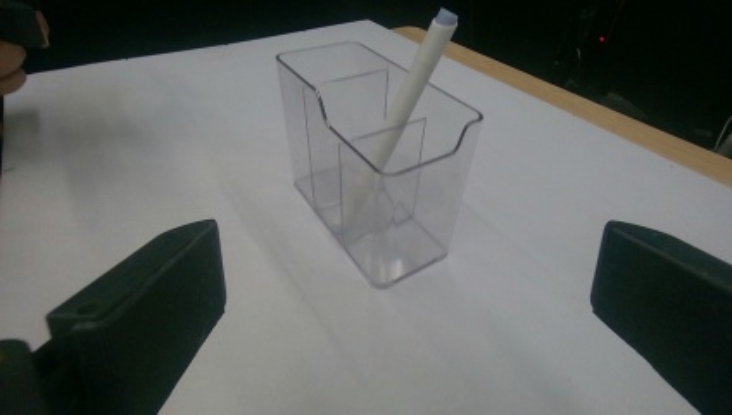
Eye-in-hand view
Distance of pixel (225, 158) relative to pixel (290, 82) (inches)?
About 5.2 in, straight-line.
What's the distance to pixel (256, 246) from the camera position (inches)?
The depth is 10.0 in.
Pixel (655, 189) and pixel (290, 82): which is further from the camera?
Pixel (655, 189) sits farther back.
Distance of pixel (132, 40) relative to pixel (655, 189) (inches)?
Best guess: 27.7 in.
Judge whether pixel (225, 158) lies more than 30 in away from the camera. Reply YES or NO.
NO.
